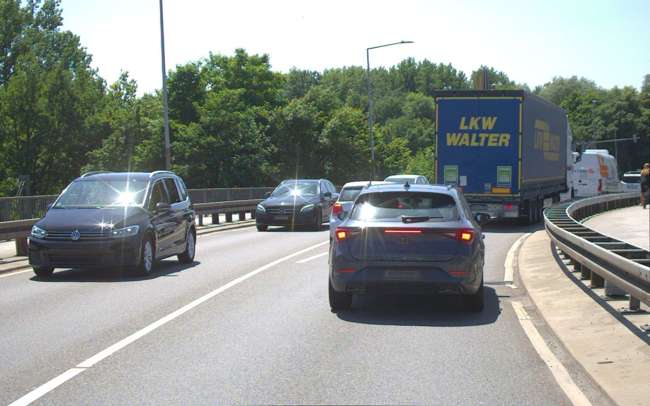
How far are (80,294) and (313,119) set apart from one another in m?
46.8

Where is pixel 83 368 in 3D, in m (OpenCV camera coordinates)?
(-1.97, 1.39, 9.52)

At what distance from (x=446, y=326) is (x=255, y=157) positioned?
4901cm

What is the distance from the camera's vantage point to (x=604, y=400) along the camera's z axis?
797 centimetres

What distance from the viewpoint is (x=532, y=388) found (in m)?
8.43

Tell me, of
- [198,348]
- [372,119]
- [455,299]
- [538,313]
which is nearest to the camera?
[198,348]

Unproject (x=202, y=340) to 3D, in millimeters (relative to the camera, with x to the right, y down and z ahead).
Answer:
(-1142, 1345, 11046)

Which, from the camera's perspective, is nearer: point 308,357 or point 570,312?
point 308,357

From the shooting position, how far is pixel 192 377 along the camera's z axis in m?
8.96

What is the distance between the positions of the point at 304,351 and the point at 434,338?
1.42 m

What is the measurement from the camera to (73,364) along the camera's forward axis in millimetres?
9593

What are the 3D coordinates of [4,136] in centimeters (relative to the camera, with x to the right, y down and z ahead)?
(-1881, -368, 6848)

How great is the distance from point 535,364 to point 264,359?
2250 millimetres

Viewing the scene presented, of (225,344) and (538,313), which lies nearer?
(225,344)

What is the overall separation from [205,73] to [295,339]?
178ft

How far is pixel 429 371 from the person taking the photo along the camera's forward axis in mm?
9186

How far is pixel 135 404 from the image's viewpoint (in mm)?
7966

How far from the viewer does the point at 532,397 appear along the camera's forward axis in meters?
8.11

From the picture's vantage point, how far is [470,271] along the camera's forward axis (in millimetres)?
11996

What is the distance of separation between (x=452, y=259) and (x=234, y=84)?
179 feet

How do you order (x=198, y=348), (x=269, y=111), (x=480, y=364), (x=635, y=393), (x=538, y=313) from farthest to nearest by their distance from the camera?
(x=269, y=111) → (x=538, y=313) → (x=198, y=348) → (x=480, y=364) → (x=635, y=393)

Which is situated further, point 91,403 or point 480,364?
point 480,364

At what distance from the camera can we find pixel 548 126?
1429 inches
